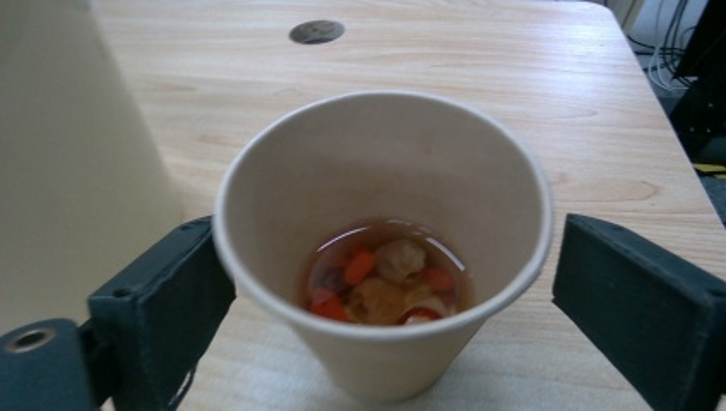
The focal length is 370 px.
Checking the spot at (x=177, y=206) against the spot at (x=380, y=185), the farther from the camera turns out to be the spot at (x=177, y=206).
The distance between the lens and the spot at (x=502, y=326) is 5.6 in.
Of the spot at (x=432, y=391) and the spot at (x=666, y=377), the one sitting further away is the spot at (x=432, y=391).
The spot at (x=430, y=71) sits 10.7 in from the camera.
